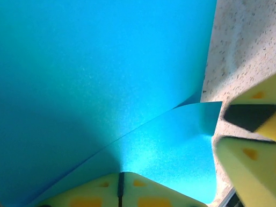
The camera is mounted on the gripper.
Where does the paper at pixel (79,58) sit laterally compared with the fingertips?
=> Left 1.2 cm.
